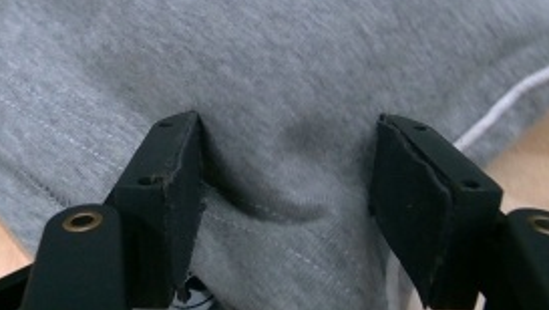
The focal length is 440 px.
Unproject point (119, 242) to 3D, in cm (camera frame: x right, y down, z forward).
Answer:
(-2.3, 1.3, 6.3)

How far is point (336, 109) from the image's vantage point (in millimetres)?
95

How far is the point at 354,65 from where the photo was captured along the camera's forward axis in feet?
0.309

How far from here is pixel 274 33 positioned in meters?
0.094

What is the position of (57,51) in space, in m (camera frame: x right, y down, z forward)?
(-0.053, -0.025, 0.102)

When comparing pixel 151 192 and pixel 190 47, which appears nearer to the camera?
pixel 151 192

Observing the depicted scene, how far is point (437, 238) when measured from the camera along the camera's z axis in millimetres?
73

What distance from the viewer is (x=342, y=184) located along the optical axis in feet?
0.312

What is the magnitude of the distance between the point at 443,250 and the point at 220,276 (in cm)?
4.2

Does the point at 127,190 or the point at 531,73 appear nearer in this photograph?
the point at 127,190

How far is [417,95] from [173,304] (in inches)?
2.68

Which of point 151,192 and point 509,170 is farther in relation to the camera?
point 509,170

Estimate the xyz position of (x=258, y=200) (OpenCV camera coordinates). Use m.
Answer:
(-0.004, 0.009, 0.093)

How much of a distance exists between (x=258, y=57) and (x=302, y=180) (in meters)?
0.028

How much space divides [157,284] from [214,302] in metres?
0.016

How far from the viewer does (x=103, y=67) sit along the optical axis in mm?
99

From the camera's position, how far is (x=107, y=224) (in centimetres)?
6.7

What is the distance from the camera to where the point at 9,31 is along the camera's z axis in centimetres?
10.7

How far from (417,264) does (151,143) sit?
5.3 centimetres

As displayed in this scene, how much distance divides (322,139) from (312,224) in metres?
0.018

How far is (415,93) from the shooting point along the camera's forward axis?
0.098 m
